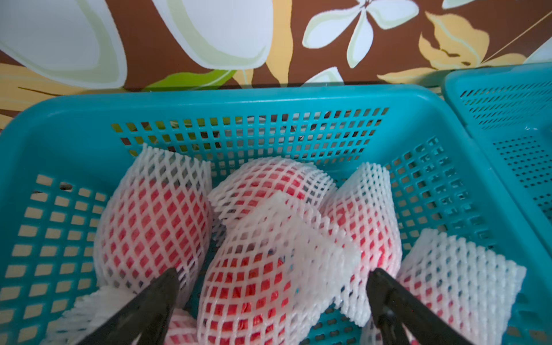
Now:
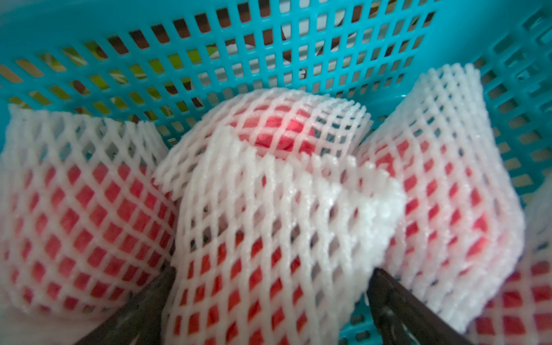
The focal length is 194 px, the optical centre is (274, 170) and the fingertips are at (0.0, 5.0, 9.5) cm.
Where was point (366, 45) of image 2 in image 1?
[337, 139]
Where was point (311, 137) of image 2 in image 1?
[303, 190]
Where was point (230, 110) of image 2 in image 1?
[261, 167]
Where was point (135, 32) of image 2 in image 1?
[213, 118]
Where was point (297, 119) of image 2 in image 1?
[297, 179]
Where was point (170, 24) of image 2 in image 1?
[233, 117]
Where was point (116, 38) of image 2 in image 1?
[201, 119]
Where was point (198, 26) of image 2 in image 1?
[247, 120]
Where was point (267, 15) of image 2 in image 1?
[285, 120]
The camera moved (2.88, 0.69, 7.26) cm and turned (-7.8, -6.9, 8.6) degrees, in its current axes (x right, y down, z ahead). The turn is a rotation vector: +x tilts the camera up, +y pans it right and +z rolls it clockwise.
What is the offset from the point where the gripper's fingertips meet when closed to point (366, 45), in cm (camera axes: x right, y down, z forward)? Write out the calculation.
Match in image 1: (337, 139)
Lens distortion: small
Without the rotation = (337, 139) rotated by (7.8, 6.9, -8.6) degrees = (359, 97)
Shift in y = 97 - 45 = 52 px
Pixels from centre = 97 - 170 = -73 px
Depth = (focal length * move down - pixels from centre * move ahead) / shift = (194 * 0.69 - (-73) * 7.26) / 52 = (133.86 - (-529.98)) / 52 = 663.84 / 52 = 12.8 cm
Right of the camera ≈ 6.1 cm
Down from the camera ≈ -7.7 cm
Offset = (right, down, depth) - fingertips = (6.1, -7.7, 12.8) - (0.0, 5.0, 9.5) = (6.1, -12.7, 3.3) cm
Is that point where the fingertips would close? no
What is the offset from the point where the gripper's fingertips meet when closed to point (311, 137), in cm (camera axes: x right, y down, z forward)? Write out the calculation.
Match in image 1: (303, 190)
Lens distortion: small, but non-square pixels can throw off triangulation
Depth ≈ 10.9 cm
Right of the camera ≈ 2.1 cm
Down from the camera ≈ -1.7 cm
Offset = (right, down, depth) - fingertips = (2.1, -1.7, 10.9) - (0.0, 5.0, 9.5) = (2.1, -6.7, 1.4) cm
Is that point where the fingertips would close? no
